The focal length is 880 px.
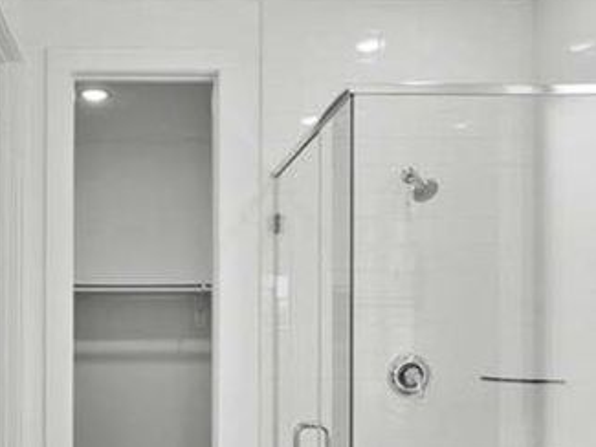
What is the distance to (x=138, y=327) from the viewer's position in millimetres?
5815

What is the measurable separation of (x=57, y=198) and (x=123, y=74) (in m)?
0.57

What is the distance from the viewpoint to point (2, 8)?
2.97 meters

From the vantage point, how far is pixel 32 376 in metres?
3.24

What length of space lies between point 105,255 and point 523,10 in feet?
9.77

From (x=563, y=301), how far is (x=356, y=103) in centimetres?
80

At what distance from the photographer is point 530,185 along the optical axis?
2600mm

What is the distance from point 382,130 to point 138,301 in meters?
3.62

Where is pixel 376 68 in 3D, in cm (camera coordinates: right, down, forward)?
(28, -59, 370)

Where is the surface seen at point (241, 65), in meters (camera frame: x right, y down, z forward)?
(-0.25, -0.61, 3.61)

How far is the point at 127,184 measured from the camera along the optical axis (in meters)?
5.75

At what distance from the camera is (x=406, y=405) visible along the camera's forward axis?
8.13 ft

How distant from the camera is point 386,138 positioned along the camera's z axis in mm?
2513

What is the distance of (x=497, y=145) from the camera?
2.60 metres

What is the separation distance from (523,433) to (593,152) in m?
0.79

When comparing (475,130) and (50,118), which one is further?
(50,118)

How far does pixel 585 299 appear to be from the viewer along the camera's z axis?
8.54 ft

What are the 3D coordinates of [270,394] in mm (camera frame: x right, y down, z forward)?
(-115, 660, 3336)

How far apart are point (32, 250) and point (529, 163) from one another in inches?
71.5
